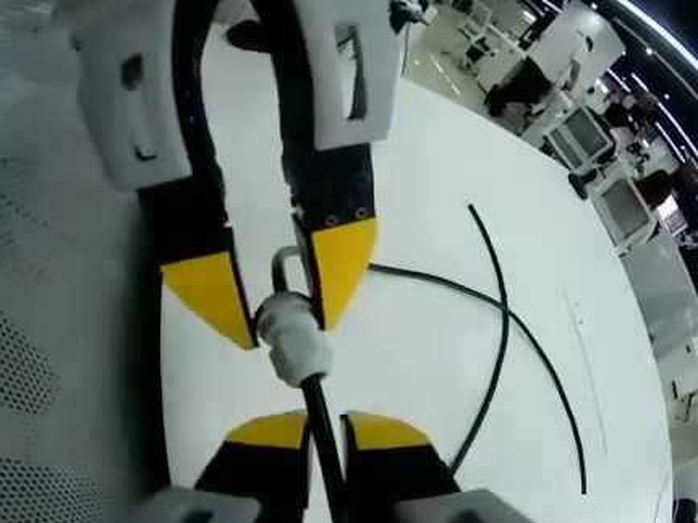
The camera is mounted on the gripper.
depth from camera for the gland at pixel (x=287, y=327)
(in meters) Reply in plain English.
From where the picture was taken, the gland at pixel (x=287, y=327) is about 0.103 meters away.

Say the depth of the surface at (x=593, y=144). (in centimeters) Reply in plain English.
The distance between the lens and the surface at (x=593, y=144) is 202.0 centimeters.

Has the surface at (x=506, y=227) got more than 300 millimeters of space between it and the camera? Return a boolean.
true

